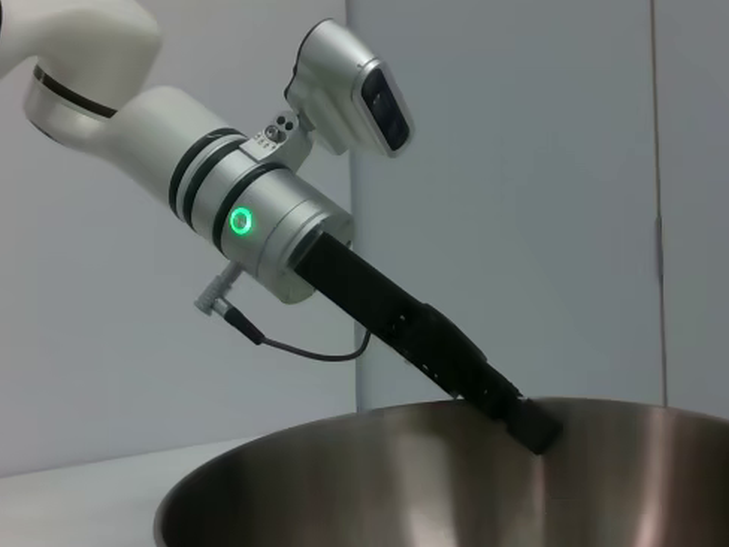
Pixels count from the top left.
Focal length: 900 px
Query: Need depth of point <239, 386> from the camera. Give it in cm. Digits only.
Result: 93.2
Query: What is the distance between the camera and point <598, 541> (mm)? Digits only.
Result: 400
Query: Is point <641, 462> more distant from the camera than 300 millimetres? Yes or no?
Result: Yes
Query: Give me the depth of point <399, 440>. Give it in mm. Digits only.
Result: 432
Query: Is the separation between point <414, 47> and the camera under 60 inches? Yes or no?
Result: Yes
